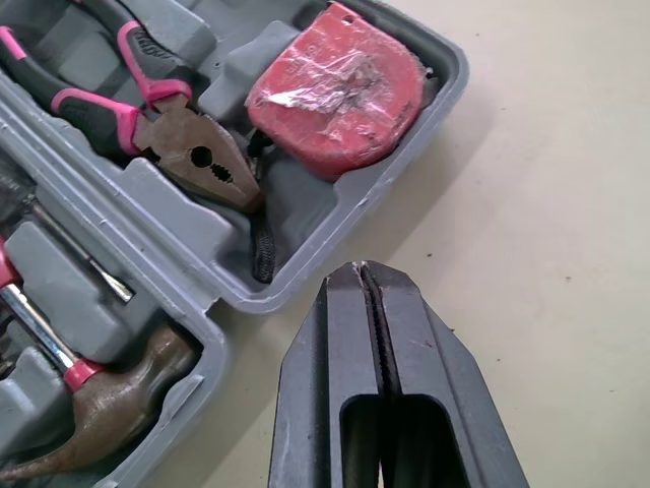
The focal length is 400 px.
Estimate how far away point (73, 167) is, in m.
0.155
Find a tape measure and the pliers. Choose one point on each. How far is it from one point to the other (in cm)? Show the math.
Tape measure: at (336, 90), depth ≈ 13.6 cm
Pliers: at (193, 153), depth ≈ 14.9 cm
Difference in the image plane ≈ 5.7 cm
Depth difference = 14.9 − 13.6 = 1.3 cm
Total distance = √(difference in the image plane² + depth difference²) = √(5.7² + 1.3²) = 5.8 cm
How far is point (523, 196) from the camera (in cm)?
13.7
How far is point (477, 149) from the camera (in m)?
0.141
